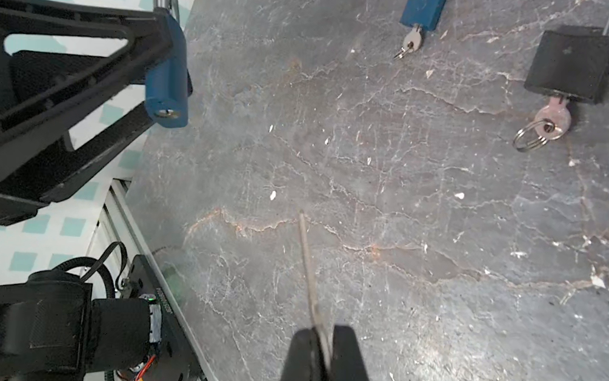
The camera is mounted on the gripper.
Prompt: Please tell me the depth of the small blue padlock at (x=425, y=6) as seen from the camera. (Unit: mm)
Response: 247mm

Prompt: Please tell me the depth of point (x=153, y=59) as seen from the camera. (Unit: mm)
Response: 154mm

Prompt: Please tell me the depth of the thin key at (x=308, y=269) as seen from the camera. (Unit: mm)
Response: 293mm

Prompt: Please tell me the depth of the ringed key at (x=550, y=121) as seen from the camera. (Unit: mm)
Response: 184mm

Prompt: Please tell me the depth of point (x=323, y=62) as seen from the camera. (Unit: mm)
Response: 330mm

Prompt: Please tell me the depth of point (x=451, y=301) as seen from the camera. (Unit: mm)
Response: 222mm

